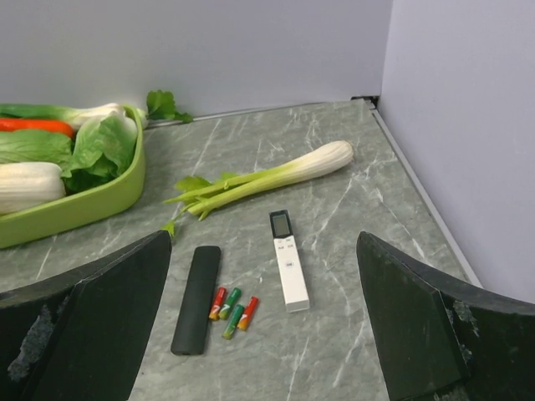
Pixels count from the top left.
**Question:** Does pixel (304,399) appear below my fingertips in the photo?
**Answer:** yes

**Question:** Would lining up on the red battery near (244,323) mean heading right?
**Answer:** no

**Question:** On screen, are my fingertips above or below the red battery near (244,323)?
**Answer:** above

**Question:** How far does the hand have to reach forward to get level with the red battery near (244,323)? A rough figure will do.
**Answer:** about 2in

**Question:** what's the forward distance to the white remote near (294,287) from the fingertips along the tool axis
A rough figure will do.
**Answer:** about 4in

